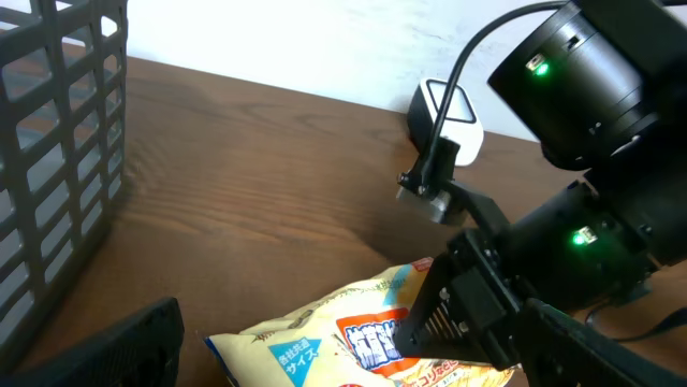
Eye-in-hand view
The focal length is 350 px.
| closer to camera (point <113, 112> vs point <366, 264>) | point <113, 112> |
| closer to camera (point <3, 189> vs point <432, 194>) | point <3, 189> |
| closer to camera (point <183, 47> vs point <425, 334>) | point <425, 334> |
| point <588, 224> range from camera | 166 mm |
